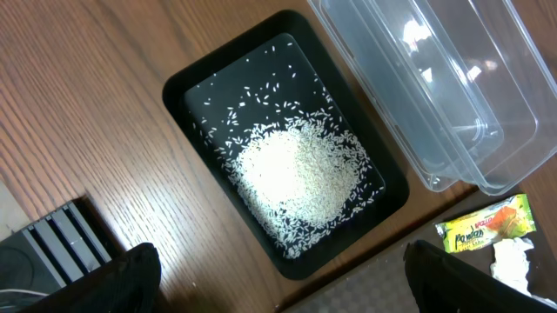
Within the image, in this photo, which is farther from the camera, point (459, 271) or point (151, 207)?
point (151, 207)

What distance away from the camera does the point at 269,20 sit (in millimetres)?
334

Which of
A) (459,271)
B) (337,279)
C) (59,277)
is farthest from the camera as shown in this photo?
(337,279)

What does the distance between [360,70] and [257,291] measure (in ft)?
1.02

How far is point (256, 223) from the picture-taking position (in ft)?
1.15

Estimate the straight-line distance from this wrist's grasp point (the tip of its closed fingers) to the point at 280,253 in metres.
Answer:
0.28

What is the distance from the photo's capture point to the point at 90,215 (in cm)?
32.0

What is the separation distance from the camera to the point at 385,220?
36.8cm

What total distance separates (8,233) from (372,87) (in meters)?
0.46

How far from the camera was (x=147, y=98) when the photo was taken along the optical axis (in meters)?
0.33

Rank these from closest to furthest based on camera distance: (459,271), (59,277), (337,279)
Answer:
(459,271) < (59,277) < (337,279)

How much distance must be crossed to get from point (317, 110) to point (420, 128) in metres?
0.12

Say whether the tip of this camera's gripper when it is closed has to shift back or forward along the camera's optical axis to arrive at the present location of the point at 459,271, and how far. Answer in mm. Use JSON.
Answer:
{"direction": "back", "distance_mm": 25}

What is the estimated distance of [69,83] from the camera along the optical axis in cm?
32.0

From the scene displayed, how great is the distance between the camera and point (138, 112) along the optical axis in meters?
0.33

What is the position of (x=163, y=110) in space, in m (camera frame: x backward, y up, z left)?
(-0.335, 0.055, 0.140)

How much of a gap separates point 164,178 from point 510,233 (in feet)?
1.53

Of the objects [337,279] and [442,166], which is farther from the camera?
[337,279]

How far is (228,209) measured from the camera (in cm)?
34.7

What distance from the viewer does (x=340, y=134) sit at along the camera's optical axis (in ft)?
1.20

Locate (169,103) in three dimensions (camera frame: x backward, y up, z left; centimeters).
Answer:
(-33.1, 6.4, 13.1)

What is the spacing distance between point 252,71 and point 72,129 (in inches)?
8.62

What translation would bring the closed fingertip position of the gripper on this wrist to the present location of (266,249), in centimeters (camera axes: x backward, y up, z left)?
(-25.3, -8.1, 1.6)

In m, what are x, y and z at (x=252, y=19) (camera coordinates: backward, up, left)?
(-0.348, 0.170, 0.035)

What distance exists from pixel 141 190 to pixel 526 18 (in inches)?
23.13

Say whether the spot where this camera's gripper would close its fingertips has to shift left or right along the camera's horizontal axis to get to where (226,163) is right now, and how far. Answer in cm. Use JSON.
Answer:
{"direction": "left", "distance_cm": 6.5}
